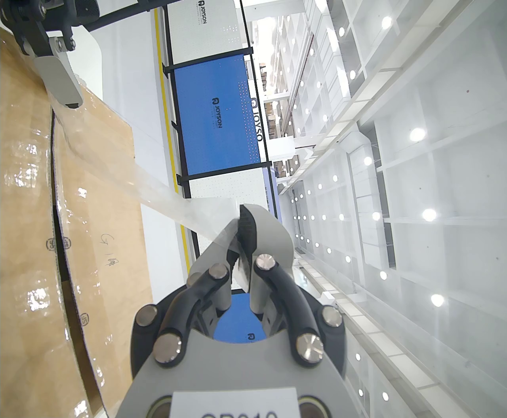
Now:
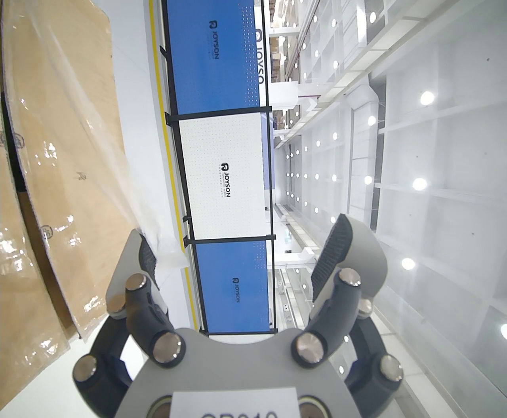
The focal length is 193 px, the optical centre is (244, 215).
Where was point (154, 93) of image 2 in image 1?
[167, 159]
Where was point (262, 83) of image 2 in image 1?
[261, 140]
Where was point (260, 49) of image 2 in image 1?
[257, 113]
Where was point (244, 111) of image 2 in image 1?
[246, 168]
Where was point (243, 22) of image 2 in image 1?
[240, 94]
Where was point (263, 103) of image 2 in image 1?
[263, 158]
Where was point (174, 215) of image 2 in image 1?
[185, 273]
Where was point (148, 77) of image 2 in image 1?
[161, 146]
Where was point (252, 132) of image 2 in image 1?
[256, 184]
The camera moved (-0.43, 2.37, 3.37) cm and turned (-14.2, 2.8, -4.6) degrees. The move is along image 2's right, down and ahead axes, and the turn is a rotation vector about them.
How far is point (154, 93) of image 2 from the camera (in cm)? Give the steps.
In image 1: (167, 159)
Lens distortion: too large to triangulate
Depth by eye ≈ 181.4 cm
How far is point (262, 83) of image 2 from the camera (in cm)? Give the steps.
In image 1: (261, 140)
Lens distortion: too large to triangulate
Depth by eye ≈ 201.5 cm
